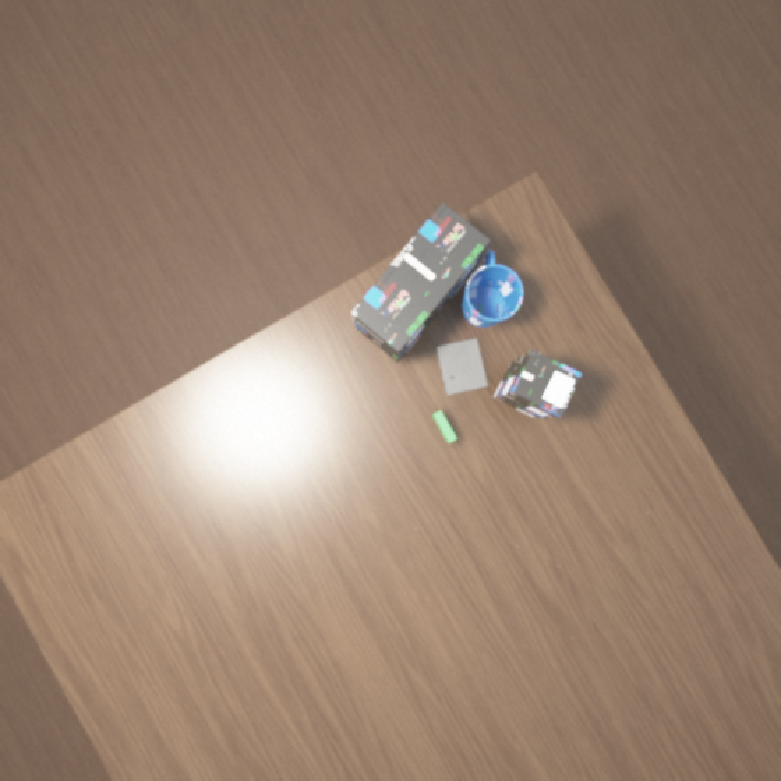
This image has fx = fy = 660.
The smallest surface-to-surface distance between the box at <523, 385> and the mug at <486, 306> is 0.065 m.
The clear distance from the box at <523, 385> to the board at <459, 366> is 0.019 m.
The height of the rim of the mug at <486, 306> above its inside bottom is 0.115 m.
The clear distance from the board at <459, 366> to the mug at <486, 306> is 0.021 m.
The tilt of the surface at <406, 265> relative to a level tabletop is 0 deg.
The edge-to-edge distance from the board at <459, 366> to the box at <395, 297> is 0.035 m.
